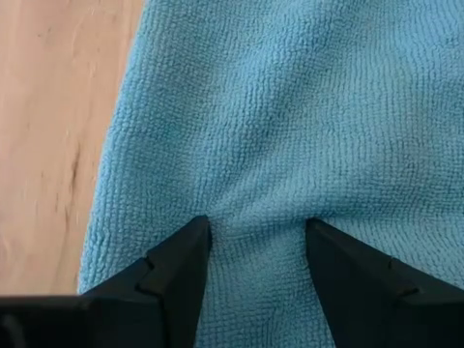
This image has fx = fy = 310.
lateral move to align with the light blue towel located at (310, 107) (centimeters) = right: 2.0
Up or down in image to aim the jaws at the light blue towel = up
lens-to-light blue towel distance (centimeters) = 11.4
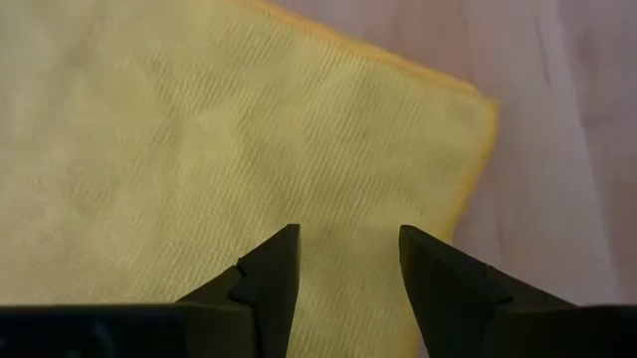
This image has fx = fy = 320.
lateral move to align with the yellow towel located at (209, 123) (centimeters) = left: 5.3
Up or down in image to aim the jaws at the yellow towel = up
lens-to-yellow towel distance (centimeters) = 12.3
